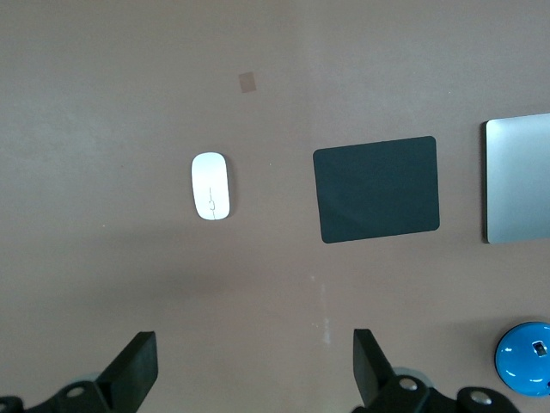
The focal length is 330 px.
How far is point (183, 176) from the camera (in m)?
0.563
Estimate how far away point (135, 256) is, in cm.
58.7
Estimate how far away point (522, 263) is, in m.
0.594
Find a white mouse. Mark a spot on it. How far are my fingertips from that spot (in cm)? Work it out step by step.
Where the fingertips would meet: at (256, 336), depth ≈ 16.4 cm
White mouse: at (209, 168), depth ≈ 55.0 cm
Forward = object depth − fingertip depth = 55.0 − 16.4 = 38.6 cm
Right of the fingertips ≈ -10.2 cm
Down from the fingertips ≈ -13.1 cm
Distance = √(forward² + right² + down²) = √(38.6² + (-10.2)² + (-13.1)²) = 42.0 cm
